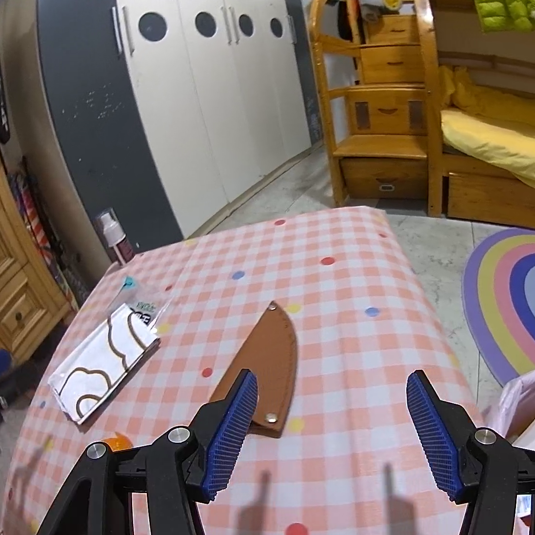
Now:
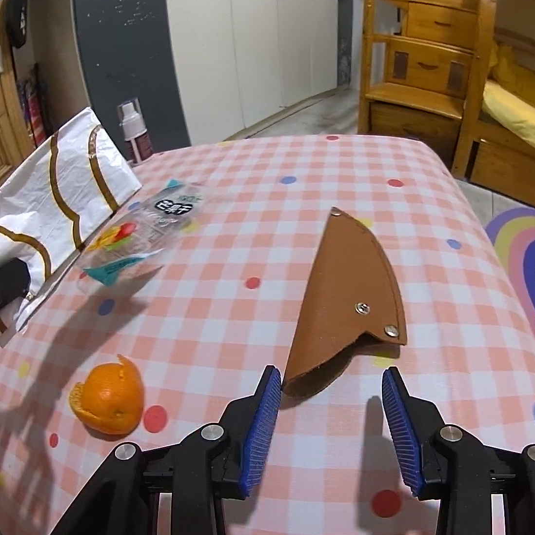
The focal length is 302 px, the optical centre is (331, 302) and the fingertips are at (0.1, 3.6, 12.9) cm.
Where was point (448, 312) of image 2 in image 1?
[355, 380]
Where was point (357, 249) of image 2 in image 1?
[273, 342]
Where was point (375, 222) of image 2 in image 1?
[303, 305]
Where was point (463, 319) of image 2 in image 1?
[369, 384]
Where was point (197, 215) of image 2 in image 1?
[168, 317]
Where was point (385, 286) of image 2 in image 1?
[283, 374]
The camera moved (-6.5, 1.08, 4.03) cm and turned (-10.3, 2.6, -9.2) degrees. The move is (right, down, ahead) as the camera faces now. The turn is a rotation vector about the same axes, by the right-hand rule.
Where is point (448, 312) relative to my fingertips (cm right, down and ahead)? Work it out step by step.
Same point in image 1: (355, 380)
Lens distortion: small
Without the rotation = (355, 380) rotated by (10.3, -2.6, 9.2) degrees = (333, 326)
Disparity in x = 333 − 448 = -115 px
Pixels from centre = 333 − 331 = 2 px
Depth = (focal length × move right − pixels from centre × move ahead) ÷ disparity = (302 × (-6.5) − 2 × 4.03) ÷ (-115) = (-1963 − 8.06) ÷ (-115) = -1971.06 ÷ (-115) = 17.1 cm
Right of the camera ≈ 7.0 cm
Down from the camera ≈ 0.6 cm
From the fingertips = (right, down, depth) − fingertips = (7.0, 0.6, 17.1) − (0.1, 3.6, 12.9) = (6.9, -3.0, 4.2) cm
Between the fingers? no
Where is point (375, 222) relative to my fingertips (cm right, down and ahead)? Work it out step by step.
Same point in image 1: (303, 305)
Lens distortion: small
Without the rotation = (303, 305) rotated by (10.3, -2.6, 9.2) degrees = (293, 245)
Disparity in x = 293 − 375 = -82 px
Pixels from centre = 293 − 331 = -38 px
Depth = (focal length × move right − pixels from centre × move ahead) ÷ disparity = (302 × (-6.5) − (-38) × 4.03) ÷ (-82) = (-1963 − (-153.14)) ÷ (-82) = -1809.86 ÷ (-82) = 22.1 cm
Right of the camera ≈ 3.4 cm
Down from the camera ≈ -6.1 cm
From the fingertips = (right, down, depth) − fingertips = (3.4, -6.1, 22.1) − (0.1, 3.6, 12.9) = (3.3, -9.7, 9.2) cm
Between the fingers? no
